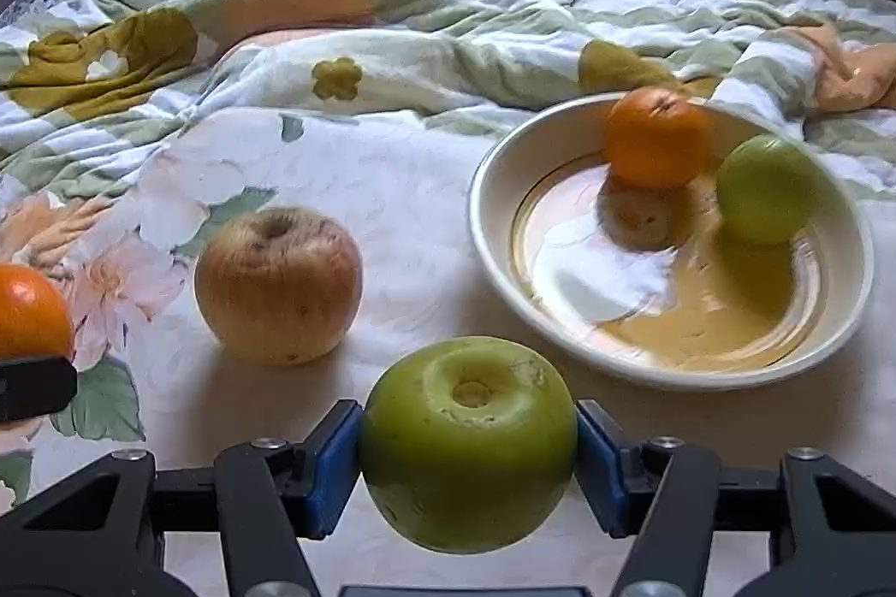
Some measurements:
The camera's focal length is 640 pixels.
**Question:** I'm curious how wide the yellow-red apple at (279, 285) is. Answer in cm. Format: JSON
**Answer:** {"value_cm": 7.1}

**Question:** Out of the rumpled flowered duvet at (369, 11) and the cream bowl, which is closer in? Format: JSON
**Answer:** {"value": "cream bowl"}

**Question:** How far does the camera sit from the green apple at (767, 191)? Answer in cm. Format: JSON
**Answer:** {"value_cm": 27.7}

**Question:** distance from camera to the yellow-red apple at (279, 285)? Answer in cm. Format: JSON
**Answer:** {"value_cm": 23.7}

